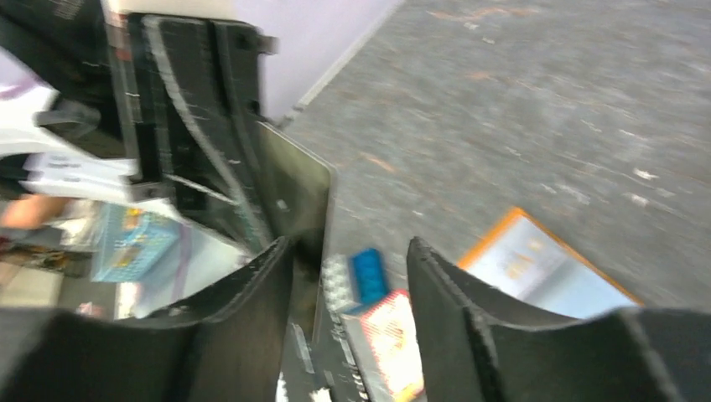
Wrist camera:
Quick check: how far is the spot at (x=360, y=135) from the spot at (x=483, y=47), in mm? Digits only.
214

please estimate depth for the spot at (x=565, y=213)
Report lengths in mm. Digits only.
350

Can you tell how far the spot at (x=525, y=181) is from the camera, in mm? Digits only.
386

